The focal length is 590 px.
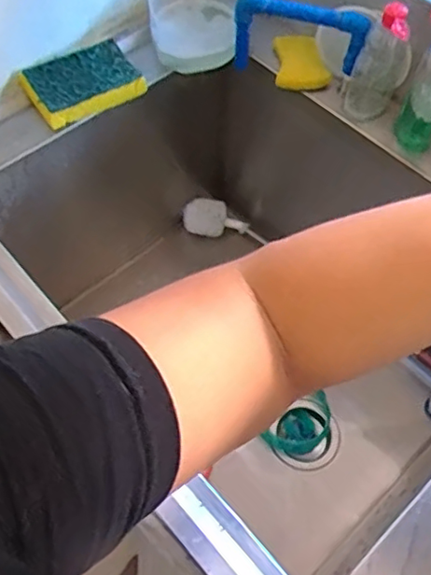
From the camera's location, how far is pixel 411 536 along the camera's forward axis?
539mm

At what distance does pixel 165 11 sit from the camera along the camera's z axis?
0.825 metres

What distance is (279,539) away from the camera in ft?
2.983

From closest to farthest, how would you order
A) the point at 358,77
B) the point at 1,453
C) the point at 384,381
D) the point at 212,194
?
the point at 1,453, the point at 358,77, the point at 384,381, the point at 212,194

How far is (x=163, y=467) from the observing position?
0.239 metres

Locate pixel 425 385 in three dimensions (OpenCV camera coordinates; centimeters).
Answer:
(35.1, 16.2, 100.5)

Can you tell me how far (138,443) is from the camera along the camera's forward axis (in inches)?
8.93

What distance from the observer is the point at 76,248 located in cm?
96.0

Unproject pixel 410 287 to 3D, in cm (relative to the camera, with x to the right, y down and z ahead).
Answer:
(9.6, 0.0, 29.2)

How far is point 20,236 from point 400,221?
656 millimetres

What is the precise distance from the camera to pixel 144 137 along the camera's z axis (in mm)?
890

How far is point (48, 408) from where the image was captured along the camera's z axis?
213mm

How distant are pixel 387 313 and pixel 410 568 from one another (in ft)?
1.106

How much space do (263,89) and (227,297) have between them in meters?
0.830

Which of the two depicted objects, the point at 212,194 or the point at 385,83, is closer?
the point at 385,83

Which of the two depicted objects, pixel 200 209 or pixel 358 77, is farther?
pixel 200 209

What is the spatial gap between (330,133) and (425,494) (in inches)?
33.18

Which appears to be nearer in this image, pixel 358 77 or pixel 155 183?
pixel 358 77

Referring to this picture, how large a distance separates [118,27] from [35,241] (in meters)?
0.333

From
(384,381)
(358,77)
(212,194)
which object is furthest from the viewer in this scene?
(212,194)

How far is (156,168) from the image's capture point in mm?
967

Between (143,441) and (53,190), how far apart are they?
65.8 cm

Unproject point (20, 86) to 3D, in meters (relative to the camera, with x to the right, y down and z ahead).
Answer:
(-0.253, -0.262, 0.756)
